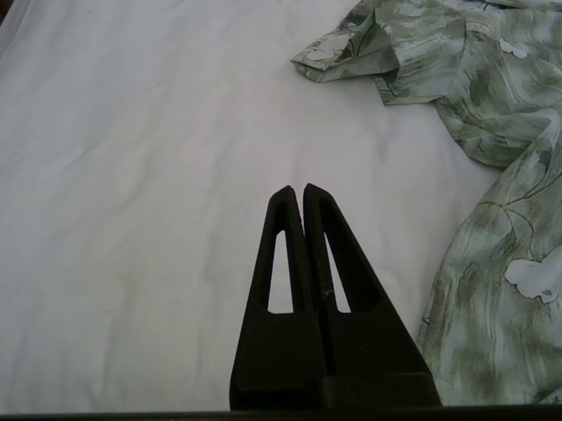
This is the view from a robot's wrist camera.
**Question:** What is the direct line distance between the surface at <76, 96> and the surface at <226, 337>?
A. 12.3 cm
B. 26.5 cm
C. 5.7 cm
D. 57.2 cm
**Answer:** B. 26.5 cm

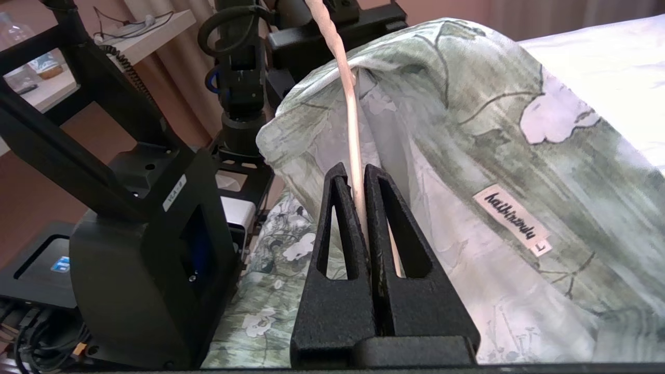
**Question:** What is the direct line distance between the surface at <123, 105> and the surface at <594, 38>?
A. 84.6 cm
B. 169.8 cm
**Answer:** A. 84.6 cm

